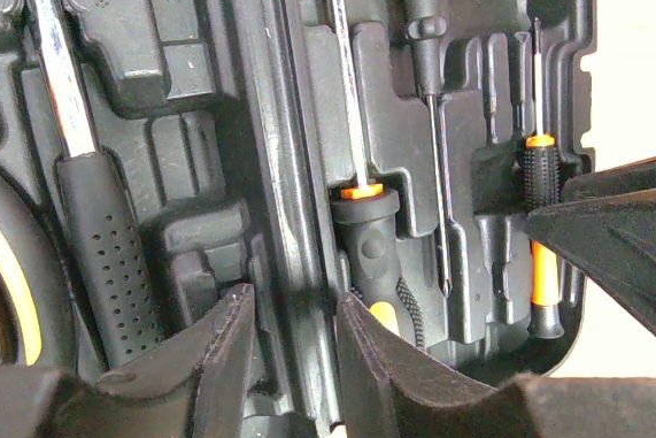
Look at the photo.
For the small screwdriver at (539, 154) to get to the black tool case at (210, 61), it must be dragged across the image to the left.
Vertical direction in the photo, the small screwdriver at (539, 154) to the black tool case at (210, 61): up.
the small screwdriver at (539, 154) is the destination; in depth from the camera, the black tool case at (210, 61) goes farther
